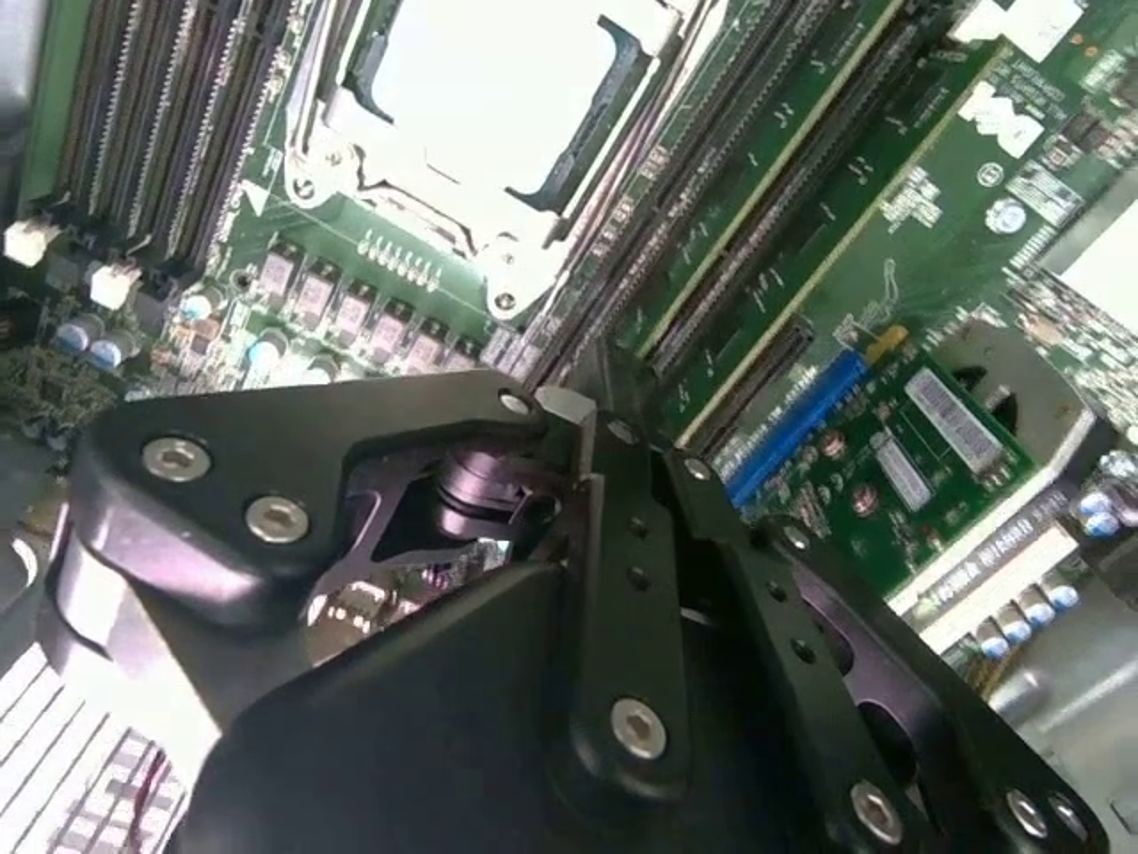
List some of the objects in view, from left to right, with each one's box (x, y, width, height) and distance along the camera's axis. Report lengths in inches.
silver cylindrical capacitor: [55, 313, 50, 41]; 7.3 in
black memory slot: [59, 0, 73, 212]; 6.0 in
white plastic connector: [91, 263, 51, 47]; 6.6 in
silver cylindrical capacitor: [91, 329, 49, 41]; 7.4 in
black memory slot: [96, 0, 98, 237]; 6.1 in
black memory slot: [135, 0, 105, 258]; 6.5 in
black memory slot: [176, 0, 114, 269]; 6.3 in
silver cylindrical capacitor: [181, 285, 45, 35]; 7.1 in
silver cylindrical capacitor: [247, 329, 43, 43]; 7.4 in
silver cylindrical capacitor: [302, 354, 38, 30]; 7.5 in
black memory slot: [526, 0, 269, 386]; 7.4 in
black memory slot: [649, 21, 276, 363]; 6.0 in
small green circuit board: [665, 0, 473, 471]; 6.7 in
black memory slot: [686, 317, 128, 142]; 7.1 in
small green circuit board: [756, 342, 279, 254]; 5.9 in
silver cylindrical capacitor: [973, 619, 39, 41]; 9.1 in
silver cylindrical capacitor: [994, 603, 39, 43]; 9.0 in
silver cylindrical capacitor: [1015, 587, 41, 41]; 8.8 in
silver cylindrical capacitor: [1038, 571, 41, 41]; 8.6 in

